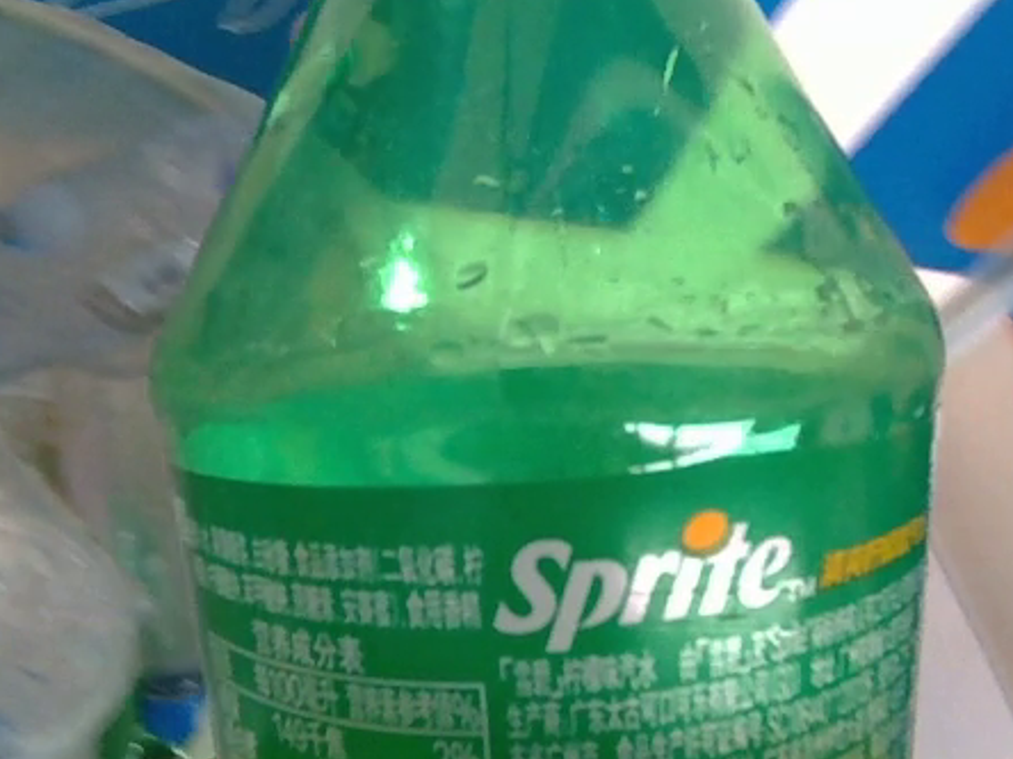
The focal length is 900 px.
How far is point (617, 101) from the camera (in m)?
0.061
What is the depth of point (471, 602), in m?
0.053
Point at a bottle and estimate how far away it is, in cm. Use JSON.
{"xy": [550, 356], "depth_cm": 5.4}
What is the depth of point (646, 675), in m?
0.054
